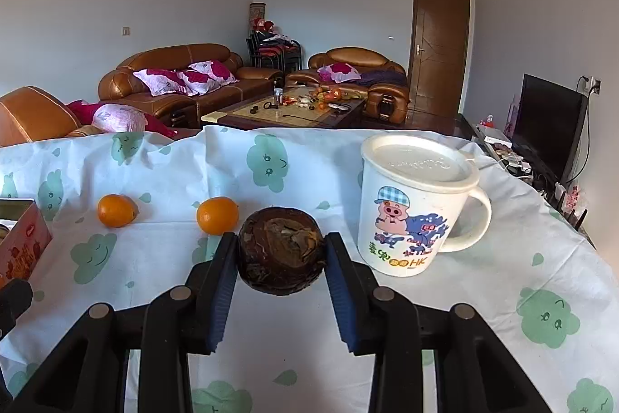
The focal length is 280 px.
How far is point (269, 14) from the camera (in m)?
4.108
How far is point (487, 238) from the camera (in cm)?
20.0
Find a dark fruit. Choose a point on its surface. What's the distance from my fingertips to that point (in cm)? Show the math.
Where the fingertips would meet: pixel (281, 245), depth ≈ 12.9 cm
Dark fruit: pixel (281, 255), depth ≈ 10.3 cm
Forward = object depth - fingertip depth = 10.3 - 12.9 = -2.6 cm
Right of the fingertips ≈ 0.0 cm
Down from the fingertips ≈ -0.3 cm
Straight-line distance = √(forward² + right² + down²) = √((-2.6)² + 0.0² + (-0.3)²) = 2.6 cm
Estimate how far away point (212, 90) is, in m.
2.610
